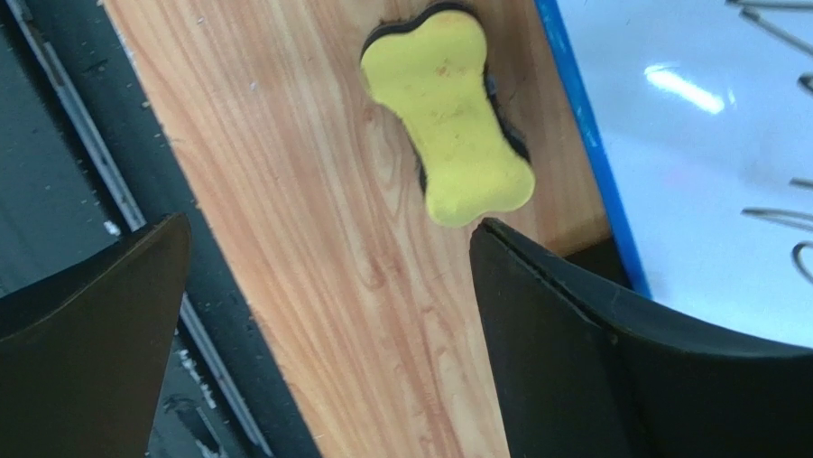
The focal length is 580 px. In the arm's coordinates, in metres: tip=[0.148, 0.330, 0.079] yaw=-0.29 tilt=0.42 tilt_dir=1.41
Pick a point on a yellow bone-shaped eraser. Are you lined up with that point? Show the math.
Yellow bone-shaped eraser: pixel (447, 117)
Going straight down, the gripper lands at: (338, 121)
Error right in the picture ≈ 0.036 m
Error up in the picture ≈ 0.010 m
Picture right, in the arm's axes = (cos(yaw), sin(yaw)) = (cos(-0.29), sin(-0.29)) = (0.958, -0.286)
Picture up, in the arm's axes = (-sin(yaw), cos(yaw)) = (0.286, 0.958)
Move = error right × picture right + error up × picture up = 0.036 × (0.958, -0.286) + 0.010 × (0.286, 0.958) = (0.037, -0.001) m
Target = tip + move = (0.148, 0.330) + (0.037, -0.001) = (0.185, 0.329) m
Distance to move = √(0.037² + (-0.001)²) = 0.037 m
Lined up (within 0.02 m)? 0.037 ≥ 0.02, so no
